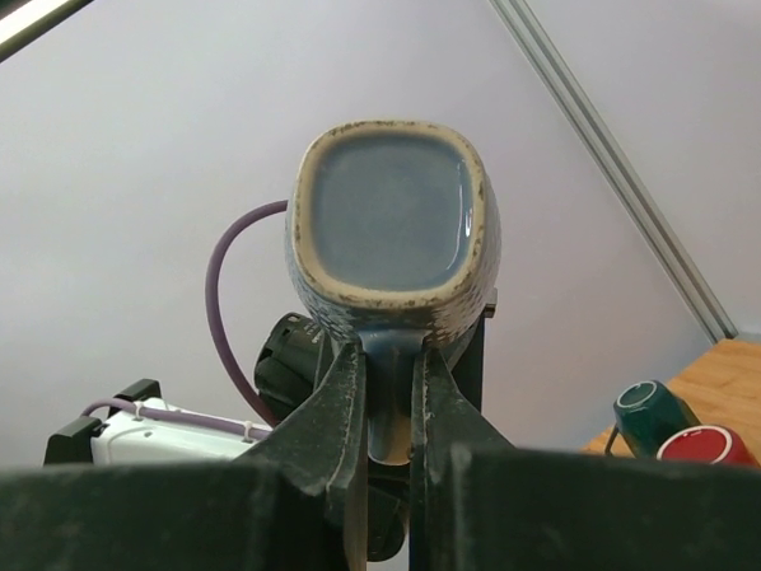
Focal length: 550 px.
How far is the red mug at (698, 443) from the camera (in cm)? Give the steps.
Actual span ≈ 7.1 cm
Edge pixels: (665, 441), (746, 446)
Span in pixels = √((746 - 665)² + (446 - 441)²) = 81 px
Distance = focal length · actual span / span in pixels = 550 · 7.1 / 81 = 48.2 cm
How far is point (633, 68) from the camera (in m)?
0.699
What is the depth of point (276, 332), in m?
0.336
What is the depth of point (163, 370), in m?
0.794
